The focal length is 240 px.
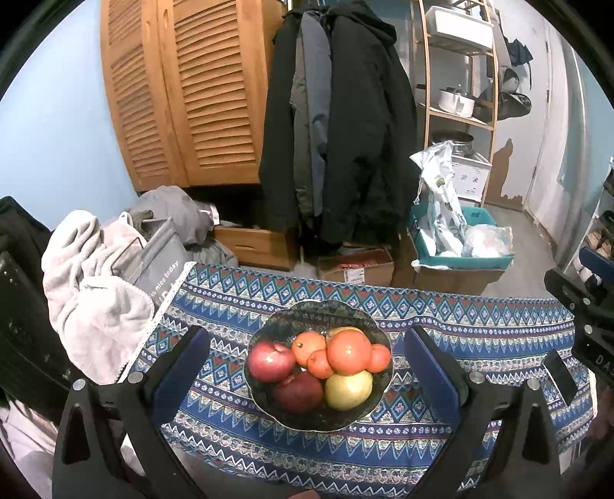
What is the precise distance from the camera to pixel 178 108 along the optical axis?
611 millimetres

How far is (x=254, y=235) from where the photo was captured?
942 millimetres

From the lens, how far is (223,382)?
37.0 centimetres

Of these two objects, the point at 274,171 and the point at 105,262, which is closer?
the point at 105,262

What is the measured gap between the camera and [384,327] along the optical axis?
42.8 cm

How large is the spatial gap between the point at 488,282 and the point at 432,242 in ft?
0.868

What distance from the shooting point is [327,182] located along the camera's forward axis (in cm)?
60.2

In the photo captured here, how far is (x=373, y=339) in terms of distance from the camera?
14.85 inches

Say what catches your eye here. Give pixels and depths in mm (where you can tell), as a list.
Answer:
- dark glass bowl [284, 320]
- grey bag [159, 259]: 499 mm
- cardboard box [355, 266]: 857 mm
- wooden cabinet [184, 91]: 567 mm
- yellow apple [346, 390]: 301 mm
- black phone [560, 373]

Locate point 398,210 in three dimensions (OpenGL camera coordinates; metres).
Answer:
(0.289, 0.149, -0.683)

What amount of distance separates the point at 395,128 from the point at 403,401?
25.28 inches

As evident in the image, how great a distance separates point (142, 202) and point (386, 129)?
86.8 cm

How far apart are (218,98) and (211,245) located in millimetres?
584

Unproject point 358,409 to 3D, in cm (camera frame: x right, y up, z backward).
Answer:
(7.9, -22.5, -29.4)

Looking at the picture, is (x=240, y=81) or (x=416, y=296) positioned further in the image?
(x=240, y=81)

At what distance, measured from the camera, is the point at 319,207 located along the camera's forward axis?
2.213 ft

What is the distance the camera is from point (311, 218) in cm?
73.8

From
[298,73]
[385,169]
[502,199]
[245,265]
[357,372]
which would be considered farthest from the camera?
[502,199]
